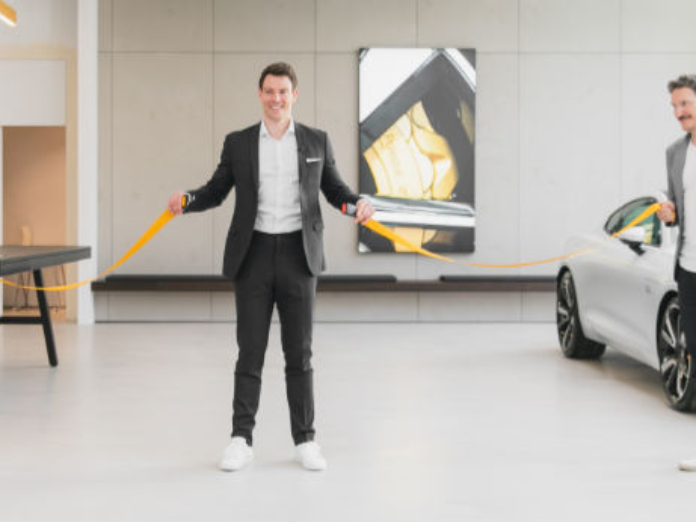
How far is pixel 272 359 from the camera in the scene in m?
6.79

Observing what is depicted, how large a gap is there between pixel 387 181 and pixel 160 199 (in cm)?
223

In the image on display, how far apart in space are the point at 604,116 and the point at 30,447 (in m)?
7.15

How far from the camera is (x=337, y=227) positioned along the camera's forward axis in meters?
9.46

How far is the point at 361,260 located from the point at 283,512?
638 cm

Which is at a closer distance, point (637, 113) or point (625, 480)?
point (625, 480)

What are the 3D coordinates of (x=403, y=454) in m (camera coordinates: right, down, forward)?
(0.24, 0.82, 4.07)

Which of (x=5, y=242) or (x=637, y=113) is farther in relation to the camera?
(x=5, y=242)

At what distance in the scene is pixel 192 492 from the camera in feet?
11.2

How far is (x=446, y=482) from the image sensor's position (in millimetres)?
3642

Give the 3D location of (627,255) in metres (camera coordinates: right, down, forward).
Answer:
(1.64, -0.03, 5.74)

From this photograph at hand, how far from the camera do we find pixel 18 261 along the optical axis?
199 inches

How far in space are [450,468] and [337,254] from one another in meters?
5.71

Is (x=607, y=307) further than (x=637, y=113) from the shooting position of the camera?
No

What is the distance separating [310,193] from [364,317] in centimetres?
572

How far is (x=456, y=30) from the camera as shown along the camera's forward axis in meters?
9.53

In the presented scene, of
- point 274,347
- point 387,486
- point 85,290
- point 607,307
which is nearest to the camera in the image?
point 387,486

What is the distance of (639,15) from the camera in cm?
966

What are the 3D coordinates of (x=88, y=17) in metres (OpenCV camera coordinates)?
(-2.51, -2.36, 9.10)

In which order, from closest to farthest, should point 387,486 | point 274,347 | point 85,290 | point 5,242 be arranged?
point 387,486 < point 274,347 < point 85,290 < point 5,242

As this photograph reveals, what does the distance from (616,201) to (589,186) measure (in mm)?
302

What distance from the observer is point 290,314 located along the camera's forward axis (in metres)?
3.79

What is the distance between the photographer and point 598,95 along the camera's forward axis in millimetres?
9649
